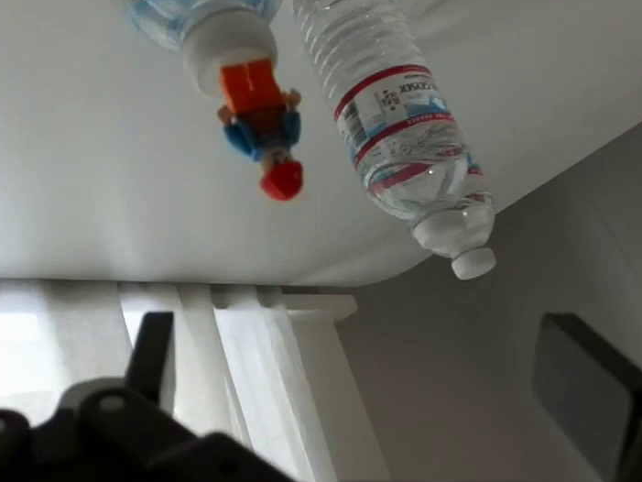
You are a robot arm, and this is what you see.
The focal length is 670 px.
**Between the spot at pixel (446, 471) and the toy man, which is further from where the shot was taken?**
The spot at pixel (446, 471).

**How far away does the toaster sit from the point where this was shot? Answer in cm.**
I can't tell, because I don't see any toaster.

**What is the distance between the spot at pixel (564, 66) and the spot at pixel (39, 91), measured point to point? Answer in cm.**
46.0 cm.

